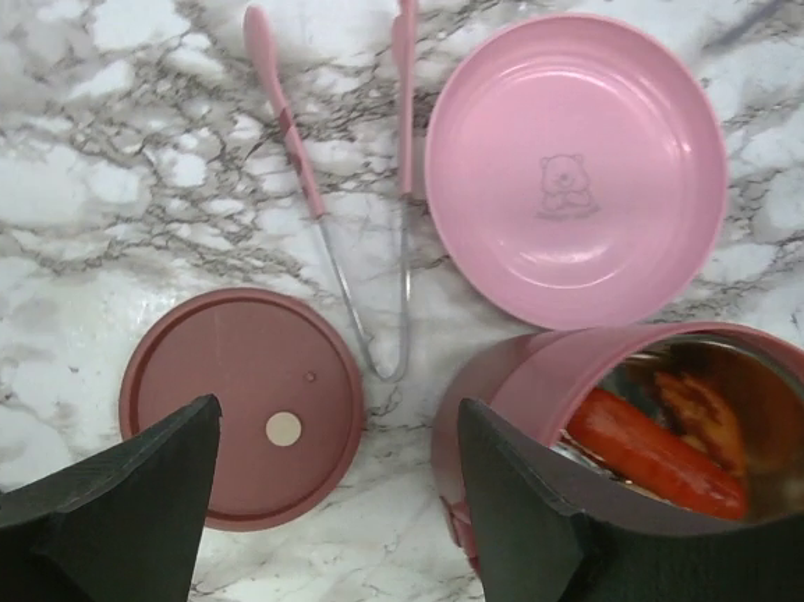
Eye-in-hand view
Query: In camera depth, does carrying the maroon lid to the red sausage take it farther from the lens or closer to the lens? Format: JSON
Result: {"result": "closer"}
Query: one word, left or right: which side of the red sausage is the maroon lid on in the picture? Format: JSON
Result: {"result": "left"}
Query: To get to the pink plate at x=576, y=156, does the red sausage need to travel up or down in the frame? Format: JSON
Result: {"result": "up"}
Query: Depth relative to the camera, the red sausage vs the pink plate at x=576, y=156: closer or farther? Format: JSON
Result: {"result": "closer"}
